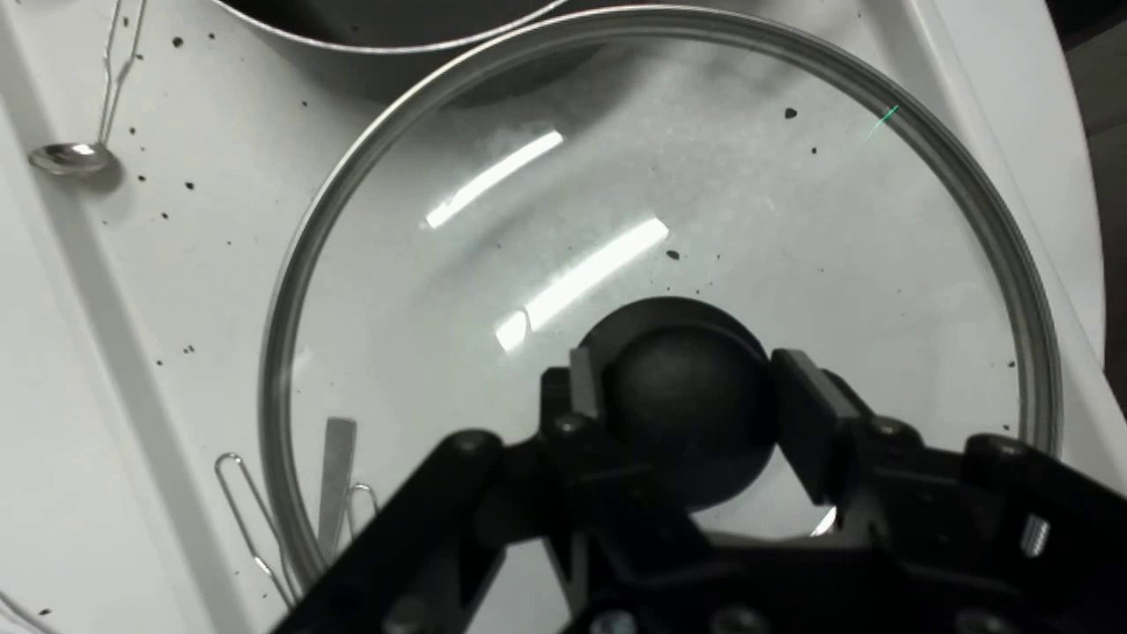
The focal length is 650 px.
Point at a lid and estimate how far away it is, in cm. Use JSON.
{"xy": [722, 173], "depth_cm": 33.1}
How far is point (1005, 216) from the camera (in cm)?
21.1
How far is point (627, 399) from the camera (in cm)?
16.4
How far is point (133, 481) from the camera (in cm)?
34.9
